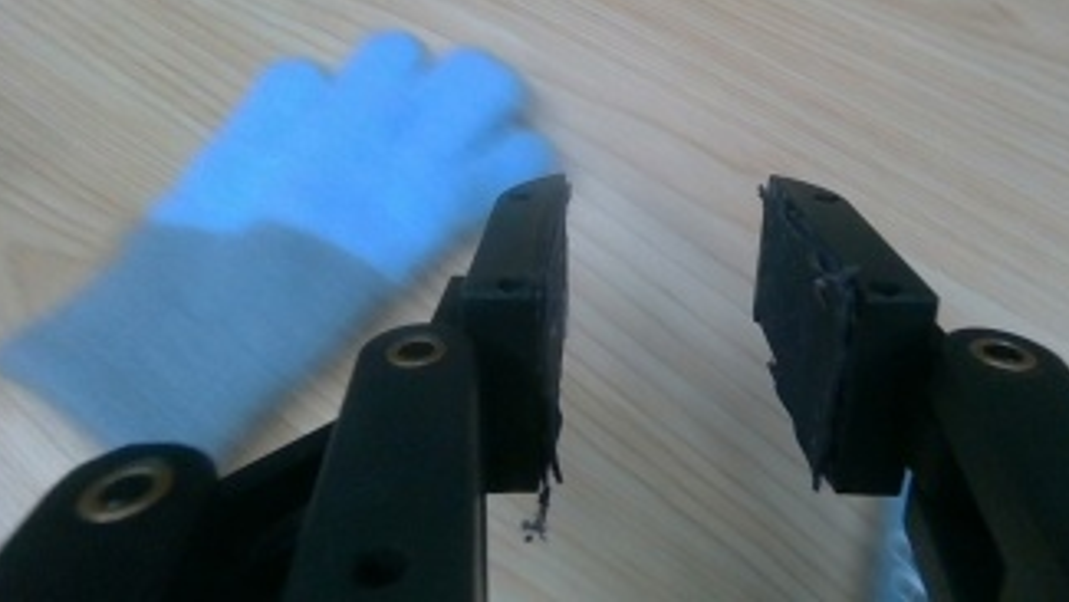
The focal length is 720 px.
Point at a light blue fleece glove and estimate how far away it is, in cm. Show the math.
Location: (360, 162)
Opposite edges: (70, 414), (485, 54)
Apparent size = √((485 - 70)² + (414 - 54)²) = 549 px
Physical size ≈ 12.8 cm
Depth = focal length × physical size / apparent size = 720 × 12.8 / 549 = 16.8 cm
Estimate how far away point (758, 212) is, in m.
0.187
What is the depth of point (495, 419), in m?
0.073
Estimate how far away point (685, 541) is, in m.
0.151
